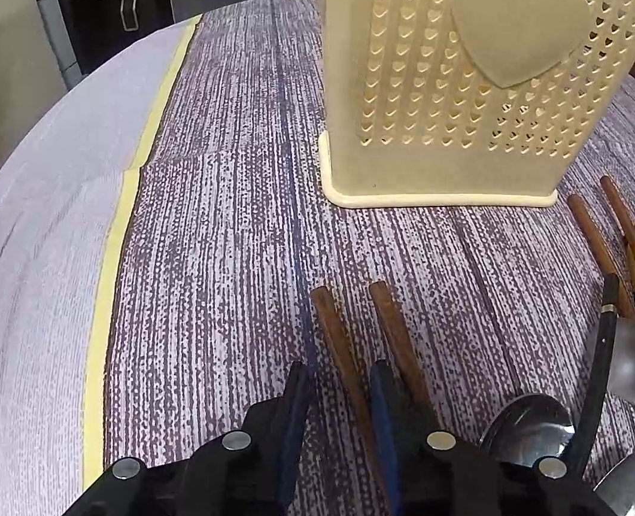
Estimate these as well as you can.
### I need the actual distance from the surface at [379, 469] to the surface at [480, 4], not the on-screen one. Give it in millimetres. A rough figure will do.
157

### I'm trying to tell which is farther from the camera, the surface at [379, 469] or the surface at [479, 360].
surface at [479, 360]

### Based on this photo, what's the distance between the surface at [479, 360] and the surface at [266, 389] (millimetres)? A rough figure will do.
81

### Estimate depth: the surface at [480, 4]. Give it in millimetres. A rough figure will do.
88

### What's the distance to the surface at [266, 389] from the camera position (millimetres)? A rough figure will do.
125

